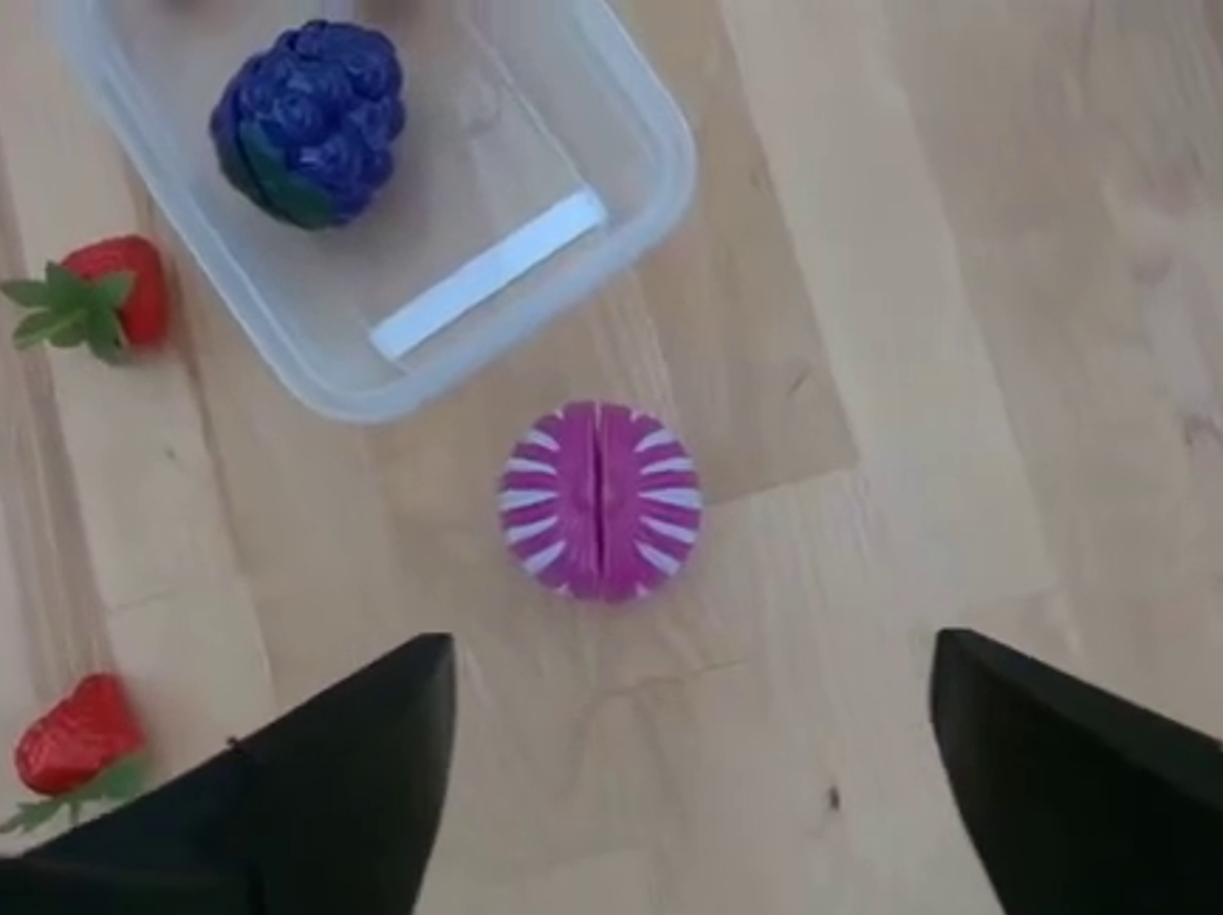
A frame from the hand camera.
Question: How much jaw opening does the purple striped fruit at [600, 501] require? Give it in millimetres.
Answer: Approximately 53 millimetres.

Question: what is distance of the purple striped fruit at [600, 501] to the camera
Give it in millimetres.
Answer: Approximately 233 millimetres.

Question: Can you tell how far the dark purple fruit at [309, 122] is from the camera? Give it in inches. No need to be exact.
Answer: Approximately 9 inches.

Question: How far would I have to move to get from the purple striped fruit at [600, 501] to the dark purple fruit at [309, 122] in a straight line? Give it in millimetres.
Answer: Approximately 126 millimetres.

